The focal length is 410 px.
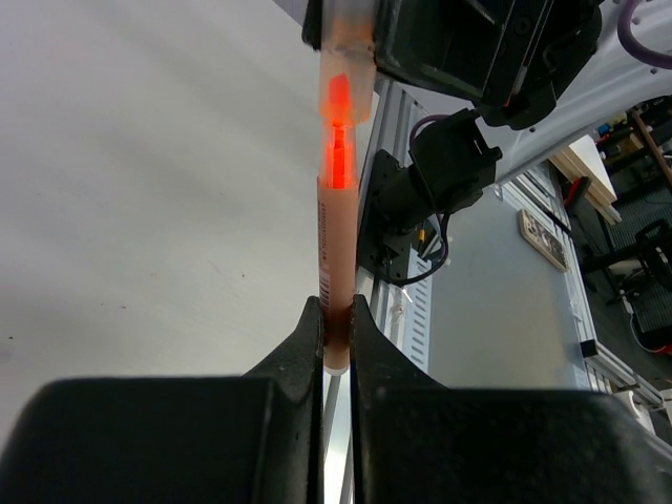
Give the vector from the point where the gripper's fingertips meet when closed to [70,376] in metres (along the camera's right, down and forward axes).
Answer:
(-0.158, 0.054, 0.091)

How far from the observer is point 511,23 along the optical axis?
0.136 meters

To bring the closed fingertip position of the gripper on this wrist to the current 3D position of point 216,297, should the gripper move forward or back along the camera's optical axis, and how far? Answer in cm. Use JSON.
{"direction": "forward", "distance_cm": 17.2}

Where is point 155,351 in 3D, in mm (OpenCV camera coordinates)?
(-125, 65, 276)

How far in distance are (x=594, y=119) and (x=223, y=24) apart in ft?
1.347

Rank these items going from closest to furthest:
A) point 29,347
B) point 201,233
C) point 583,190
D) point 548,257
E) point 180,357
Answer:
1. point 29,347
2. point 180,357
3. point 201,233
4. point 548,257
5. point 583,190

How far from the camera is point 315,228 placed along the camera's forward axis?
0.425 meters

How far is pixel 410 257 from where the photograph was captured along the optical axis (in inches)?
19.89

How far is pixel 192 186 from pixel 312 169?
0.152m

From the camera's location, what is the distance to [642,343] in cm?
379.2

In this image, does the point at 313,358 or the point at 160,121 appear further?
the point at 160,121

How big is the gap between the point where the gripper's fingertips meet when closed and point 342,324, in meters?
0.036

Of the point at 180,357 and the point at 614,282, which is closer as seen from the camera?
the point at 180,357

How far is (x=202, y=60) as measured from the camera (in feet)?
1.404

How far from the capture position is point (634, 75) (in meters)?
0.346

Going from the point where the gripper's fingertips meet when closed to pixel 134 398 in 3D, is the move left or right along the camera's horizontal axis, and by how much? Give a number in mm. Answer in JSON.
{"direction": "left", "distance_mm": 16}

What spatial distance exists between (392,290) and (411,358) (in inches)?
2.96

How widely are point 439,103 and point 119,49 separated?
1.718 feet

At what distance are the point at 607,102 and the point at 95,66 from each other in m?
0.442

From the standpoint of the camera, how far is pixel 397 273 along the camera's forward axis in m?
0.463

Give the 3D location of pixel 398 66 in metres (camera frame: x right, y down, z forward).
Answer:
(0.014, -0.047, 0.102)

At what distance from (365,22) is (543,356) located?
644mm

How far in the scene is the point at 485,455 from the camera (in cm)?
3.1

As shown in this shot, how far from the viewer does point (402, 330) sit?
0.439m

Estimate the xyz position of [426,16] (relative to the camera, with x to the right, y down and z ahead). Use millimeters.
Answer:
(23, -63, 108)

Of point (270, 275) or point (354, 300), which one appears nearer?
point (354, 300)

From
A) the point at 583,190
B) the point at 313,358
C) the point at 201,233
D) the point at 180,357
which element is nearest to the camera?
the point at 313,358
